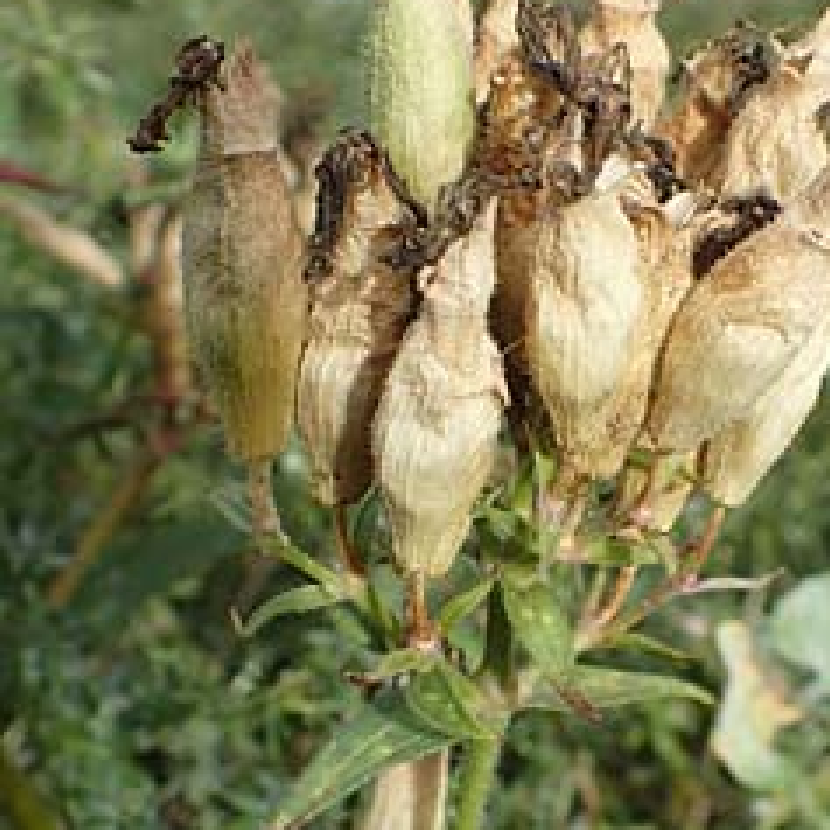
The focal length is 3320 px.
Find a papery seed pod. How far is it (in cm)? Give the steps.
Location: (243, 264)
Opposite edges: (236, 50), (253, 460)
Span in the image = √((253 - 236)² + (460 - 50)²) = 410 px
Actual span ≈ 2.0 cm
Depth = focal length · actual span / span in the image = 3320 · 2.0 / 410 = 16.2 cm
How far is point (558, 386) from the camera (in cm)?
15.6
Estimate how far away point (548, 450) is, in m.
0.163
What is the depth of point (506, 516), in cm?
16.4
